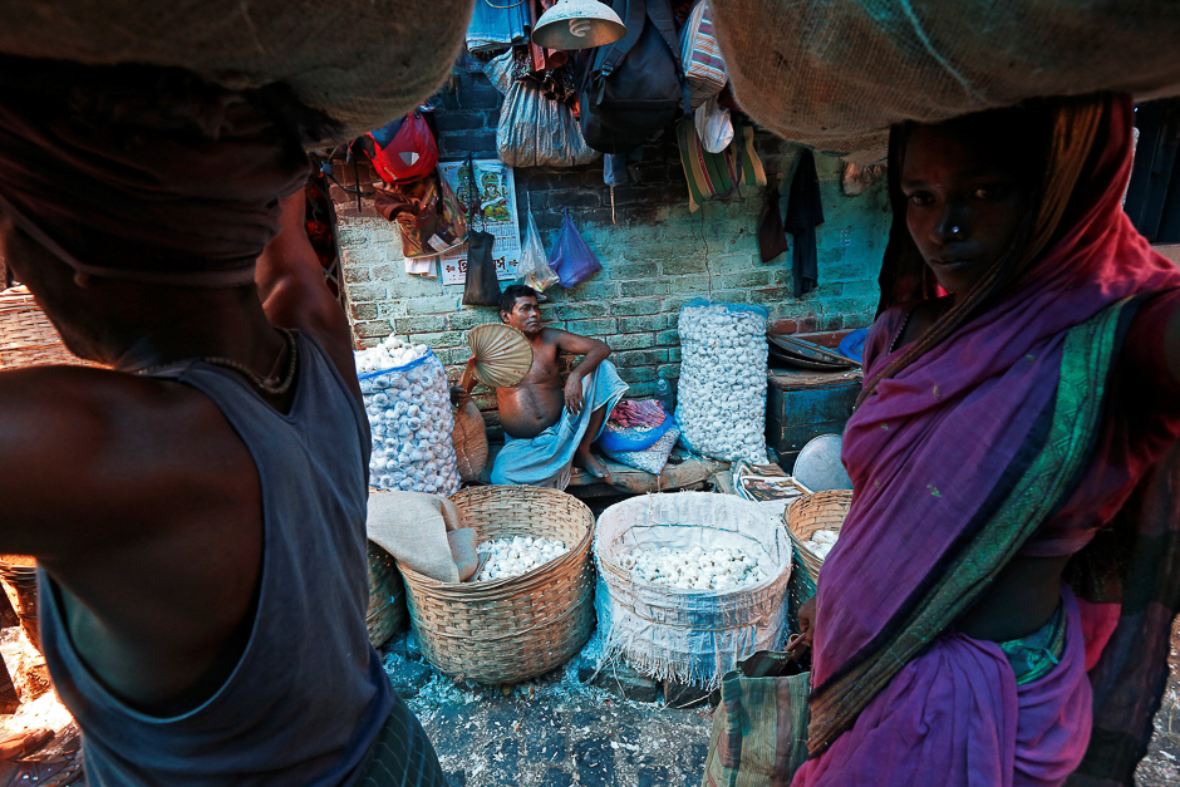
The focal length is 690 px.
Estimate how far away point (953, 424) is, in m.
1.15
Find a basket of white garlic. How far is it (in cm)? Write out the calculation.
Position in the image: (689, 583)
Edges: (596, 593), (790, 575)
Apparent span = sqrt((790 - 596)^2 + (593 - 575)^2) = 195 px
Physical span: about 64.3 cm
Distance from the camera = focal length * physical span / apparent span = 690 * 64.3 / 195 = 227.5 cm
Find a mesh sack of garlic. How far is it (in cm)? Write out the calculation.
Position in the image: (723, 380)
Edges: (718, 304), (727, 461)
Apparent span = sqrt((727 - 718)^2 + (461 - 304)^2) = 157 px
Physical span: about 72.1 cm
Distance from the camera = focal length * physical span / apparent span = 690 * 72.1 / 157 = 316.9 cm
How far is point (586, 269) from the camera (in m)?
3.26
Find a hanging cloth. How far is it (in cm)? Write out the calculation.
Position in the image: (805, 222)
Edges: (805, 148), (805, 294)
Apparent span = 294 - 148 = 146 px
Physical span: about 70.0 cm
Distance from the camera = focal length * physical span / apparent span = 690 * 70.0 / 146 = 330.8 cm
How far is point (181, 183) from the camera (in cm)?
88.4
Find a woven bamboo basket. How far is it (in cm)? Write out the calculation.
Position in the image: (511, 604)
Edges: (458, 674), (569, 496)
Apparent span = sqrt((569 - 458)^2 + (674 - 496)^2) = 210 px
Physical span: about 69.2 cm
Distance from the camera = focal length * physical span / apparent span = 690 * 69.2 / 210 = 227.4 cm
